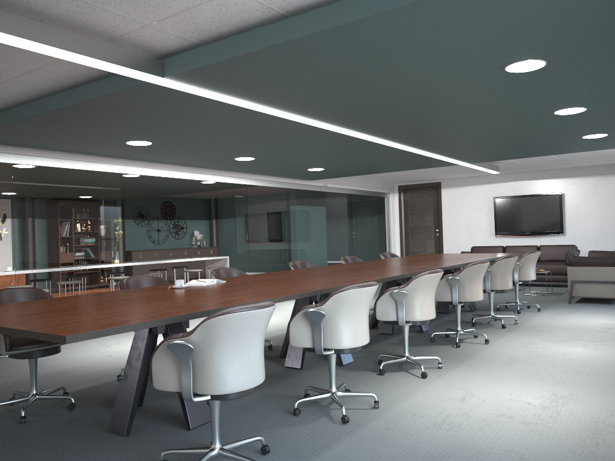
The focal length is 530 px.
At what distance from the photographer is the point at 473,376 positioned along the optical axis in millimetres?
3814

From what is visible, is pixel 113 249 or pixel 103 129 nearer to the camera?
pixel 103 129

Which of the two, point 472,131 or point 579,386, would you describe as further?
point 472,131

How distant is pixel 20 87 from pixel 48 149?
176 centimetres

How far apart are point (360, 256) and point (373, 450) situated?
8674 millimetres

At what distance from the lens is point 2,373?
14.3 feet

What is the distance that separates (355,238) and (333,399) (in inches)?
317

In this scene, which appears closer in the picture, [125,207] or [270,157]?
[270,157]

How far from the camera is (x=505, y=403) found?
3.20 m

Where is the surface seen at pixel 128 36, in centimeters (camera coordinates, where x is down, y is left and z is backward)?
(-109, 100, -298)

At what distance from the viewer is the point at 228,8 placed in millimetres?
2660

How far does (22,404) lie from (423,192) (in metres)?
9.91

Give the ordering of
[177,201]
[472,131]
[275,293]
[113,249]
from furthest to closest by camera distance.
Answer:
1. [177,201]
2. [113,249]
3. [472,131]
4. [275,293]

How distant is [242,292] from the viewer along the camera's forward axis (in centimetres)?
327

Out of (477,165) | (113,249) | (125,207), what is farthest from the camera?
(125,207)

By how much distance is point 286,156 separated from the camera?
6572 mm

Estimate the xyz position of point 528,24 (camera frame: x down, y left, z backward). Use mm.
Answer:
(-1000, -1070, -2582)

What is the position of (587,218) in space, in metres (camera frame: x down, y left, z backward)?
(-0.23, -5.33, -10.14)

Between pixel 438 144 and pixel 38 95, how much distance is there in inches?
160

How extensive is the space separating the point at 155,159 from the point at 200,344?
4.70 meters

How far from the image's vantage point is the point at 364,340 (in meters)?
3.07

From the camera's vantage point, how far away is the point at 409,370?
13.3 ft

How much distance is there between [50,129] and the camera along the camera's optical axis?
4.59m
